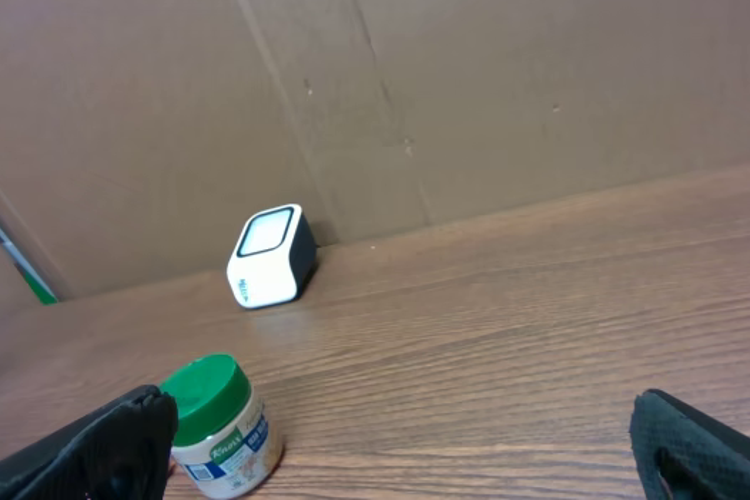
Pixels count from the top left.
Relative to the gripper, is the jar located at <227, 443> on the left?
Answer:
Yes
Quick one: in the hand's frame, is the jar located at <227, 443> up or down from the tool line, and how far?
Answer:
Down 0.179 m
